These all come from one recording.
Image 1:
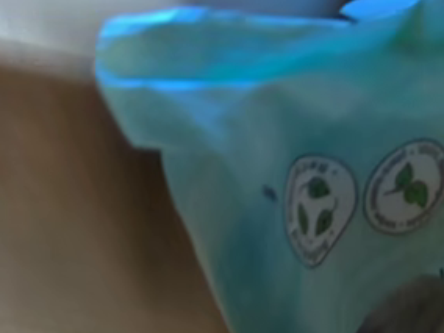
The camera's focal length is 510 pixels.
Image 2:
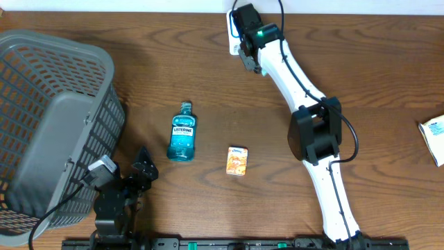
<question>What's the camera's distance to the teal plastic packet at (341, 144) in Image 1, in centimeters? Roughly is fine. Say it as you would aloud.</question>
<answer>Seven centimetres.</answer>
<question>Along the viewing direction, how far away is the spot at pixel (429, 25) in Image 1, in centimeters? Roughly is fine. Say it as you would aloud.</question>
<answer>Eight centimetres.</answer>
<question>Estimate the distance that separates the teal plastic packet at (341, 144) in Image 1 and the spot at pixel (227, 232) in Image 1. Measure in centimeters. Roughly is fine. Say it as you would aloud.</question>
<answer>Two centimetres.</answer>
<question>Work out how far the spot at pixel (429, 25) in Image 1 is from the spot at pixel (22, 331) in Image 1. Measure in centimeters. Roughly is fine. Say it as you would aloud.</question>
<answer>Twelve centimetres.</answer>
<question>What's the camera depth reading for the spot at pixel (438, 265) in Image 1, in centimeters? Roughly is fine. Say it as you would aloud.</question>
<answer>Nine centimetres.</answer>
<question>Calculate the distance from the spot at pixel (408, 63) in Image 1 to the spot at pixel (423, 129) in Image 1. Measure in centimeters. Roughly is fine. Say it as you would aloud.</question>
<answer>One centimetre.</answer>
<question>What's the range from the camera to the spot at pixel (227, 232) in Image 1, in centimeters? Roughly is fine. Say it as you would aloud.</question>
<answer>Seven centimetres.</answer>
